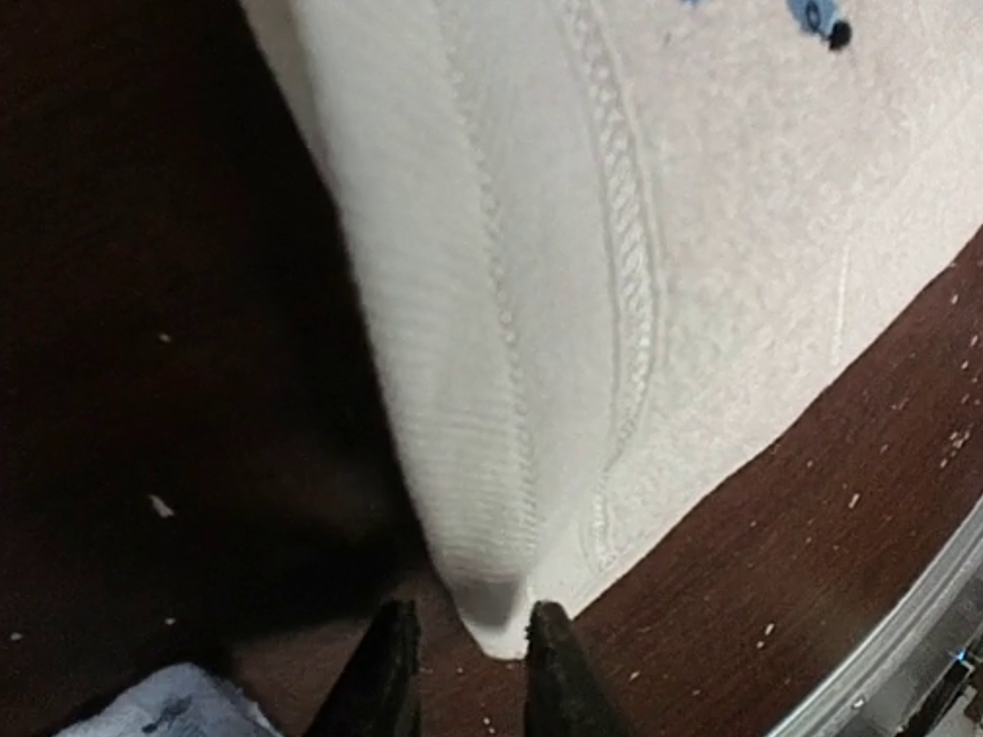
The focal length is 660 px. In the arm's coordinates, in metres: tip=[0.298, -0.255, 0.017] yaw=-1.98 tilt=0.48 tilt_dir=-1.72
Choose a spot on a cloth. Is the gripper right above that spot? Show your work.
Cloth: at (178, 702)
Spot straight below the gripper: (450, 603)
Offset right in the picture ≈ -0.047 m
Offset up in the picture ≈ -0.006 m
Picture right, in the arm's axes = (cos(yaw), sin(yaw)) = (cos(-1.98), sin(-1.98)) = (-0.398, -0.917)
Picture up, in the arm's axes = (-sin(yaw), cos(yaw)) = (0.917, -0.398)
Move = offset right · picture right + offset up · picture up = -0.047 · (-0.398, -0.917) + (-0.006) · (0.917, -0.398) = (0.013, 0.045) m
Target = tip + move = (0.298, -0.255) + (0.013, 0.045) = (0.311, -0.210) m
Length of the move = √(0.013² + 0.045²) = 0.047 m
Lined up (within 0.02 m)? 0.047 ≥ 0.02, so no
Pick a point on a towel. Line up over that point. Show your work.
Towel: at (658, 88)
Spot straight below the gripper: (450, 603)
Offset right in the picture ≈ 0.034 m
Offset up in the picture ≈ 0.079 m
Picture right, in the arm's axes = (cos(yaw), sin(yaw)) = (cos(-1.98), sin(-1.98)) = (-0.398, -0.917)
Picture up, in the arm's axes = (-sin(yaw), cos(yaw)) = (0.917, -0.398)
Move = offset right · picture right + offset up · picture up = 0.034 · (-0.398, -0.917) + 0.079 · (0.917, -0.398) = (0.059, -0.063) m
Target = tip + move = (0.298, -0.255) + (0.059, -0.063) = (0.357, -0.318) m
Length of the move = √(0.059² + (-0.063)²) = 0.086 m
Lined up already (within 0.02 m)? 0.086 ≥ 0.02, so no
